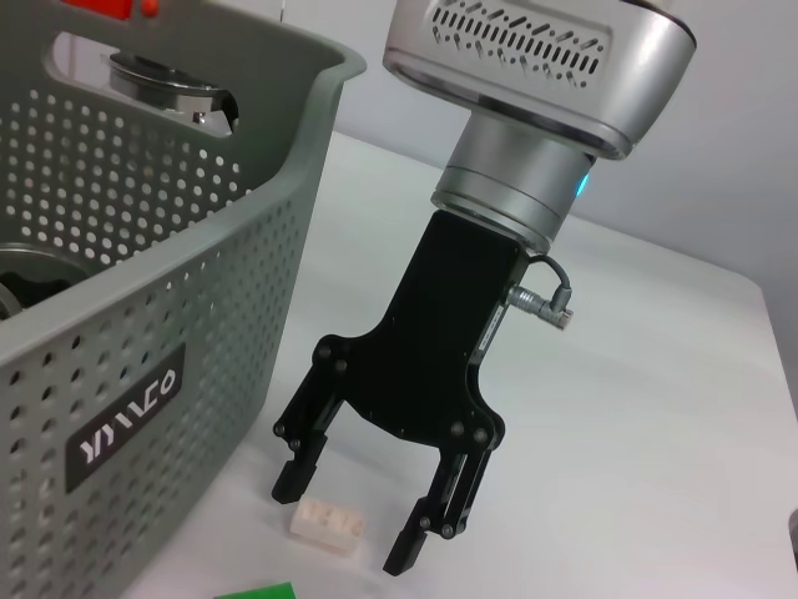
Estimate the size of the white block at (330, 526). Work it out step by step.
Real size ≈ 3.2 cm
Edge pixels: (293, 513), (359, 537)
Size in pixels = √((359 − 293)² + (537 − 513)²) = 70 px
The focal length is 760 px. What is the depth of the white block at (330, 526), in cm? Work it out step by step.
Distance = focal length × real size / size in pixels = 760 × 3.2 / 70 = 34.7 cm
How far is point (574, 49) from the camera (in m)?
0.24
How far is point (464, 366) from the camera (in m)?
0.29
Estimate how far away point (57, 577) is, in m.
0.23
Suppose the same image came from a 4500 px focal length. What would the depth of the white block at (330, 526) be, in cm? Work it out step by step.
Distance = focal length × real size / size in pixels = 4500 × 3.2 / 70 = 205.7 cm
